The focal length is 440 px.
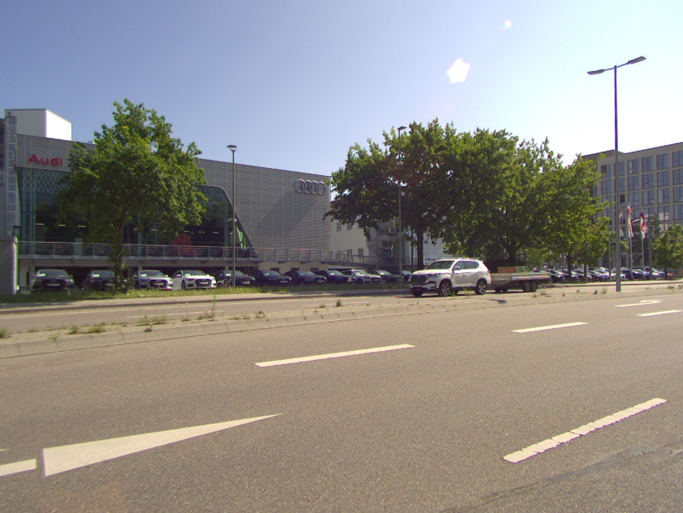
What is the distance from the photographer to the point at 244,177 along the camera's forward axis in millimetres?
44057

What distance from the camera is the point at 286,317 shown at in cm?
970

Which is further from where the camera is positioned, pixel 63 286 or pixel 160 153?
pixel 160 153

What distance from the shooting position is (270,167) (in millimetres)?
45990

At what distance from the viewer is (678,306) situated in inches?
593

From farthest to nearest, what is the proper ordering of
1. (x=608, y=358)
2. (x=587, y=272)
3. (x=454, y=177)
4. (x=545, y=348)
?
1. (x=587, y=272)
2. (x=454, y=177)
3. (x=545, y=348)
4. (x=608, y=358)

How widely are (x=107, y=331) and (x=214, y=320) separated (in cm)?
200

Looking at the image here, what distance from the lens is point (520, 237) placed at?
3535cm

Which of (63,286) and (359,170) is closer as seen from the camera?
(63,286)

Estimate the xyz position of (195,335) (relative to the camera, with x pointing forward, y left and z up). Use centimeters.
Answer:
(796, 270, -139)

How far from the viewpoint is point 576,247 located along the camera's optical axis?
45799 mm

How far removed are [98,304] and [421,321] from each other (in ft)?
41.8

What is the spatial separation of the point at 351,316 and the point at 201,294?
11.4 meters

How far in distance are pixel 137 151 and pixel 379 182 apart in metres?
15.8

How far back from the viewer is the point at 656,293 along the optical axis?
20.0 m

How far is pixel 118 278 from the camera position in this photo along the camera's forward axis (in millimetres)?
20483

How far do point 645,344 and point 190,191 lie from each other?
18.7 m

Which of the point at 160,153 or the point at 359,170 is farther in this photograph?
the point at 359,170

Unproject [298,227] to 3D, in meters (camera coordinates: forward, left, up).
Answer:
(47.95, 4.69, 3.05)

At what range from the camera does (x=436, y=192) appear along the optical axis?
27.6m

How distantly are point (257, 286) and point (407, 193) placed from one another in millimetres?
10681

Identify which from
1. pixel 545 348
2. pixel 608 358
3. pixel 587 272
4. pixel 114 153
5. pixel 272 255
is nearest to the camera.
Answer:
pixel 608 358

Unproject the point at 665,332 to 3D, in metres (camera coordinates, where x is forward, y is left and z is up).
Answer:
(9.69, -6.74, -1.54)
